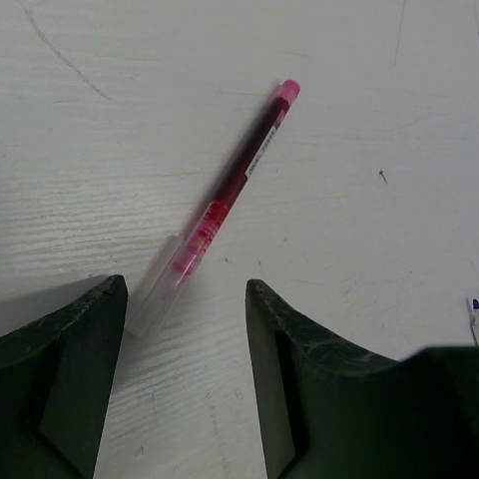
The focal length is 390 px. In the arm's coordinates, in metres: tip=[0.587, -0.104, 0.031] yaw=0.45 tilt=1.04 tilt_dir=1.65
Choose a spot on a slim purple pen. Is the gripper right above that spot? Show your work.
Slim purple pen: at (146, 323)
Where the gripper would land: (164, 285)
Offset right in the image ≈ -0.007 m
Offset up in the image ≈ -0.015 m
Image right, in the arm's axes = (cos(yaw), sin(yaw)) = (cos(0.45), sin(0.45)) = (0.900, 0.435)
Image up, in the arm's axes = (-sin(yaw), cos(yaw)) = (-0.435, 0.900)
Move = offset right * image right + offset up * image up = -0.007 * (0.900, 0.435) + (-0.015) * (-0.435, 0.900) = (0.000, -0.017) m
Goal = tip + move = (0.587, -0.104) + (0.000, -0.017) = (0.587, -0.121) m
Length of the move = sqrt(0.000^2 + (-0.017)^2) = 0.017 m
Lined up (within 0.02 m)? 0.017 < 0.02, so yes
